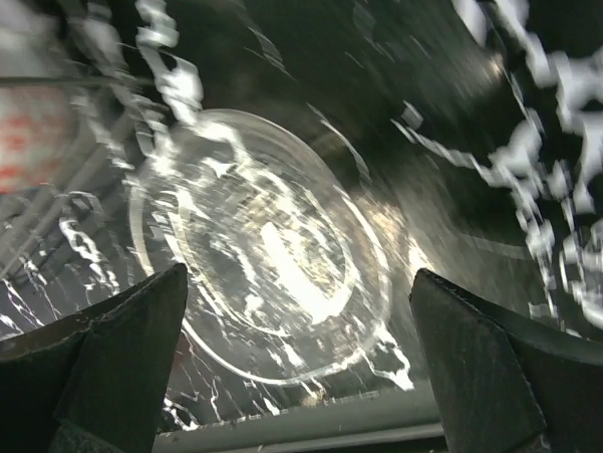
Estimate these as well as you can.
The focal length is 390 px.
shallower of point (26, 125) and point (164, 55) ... Point (26, 125).
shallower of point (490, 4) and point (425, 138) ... Point (490, 4).
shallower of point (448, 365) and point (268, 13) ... Point (448, 365).
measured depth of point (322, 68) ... 168 mm.
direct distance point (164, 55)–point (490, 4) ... 153 mm.
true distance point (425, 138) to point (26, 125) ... 171 mm.
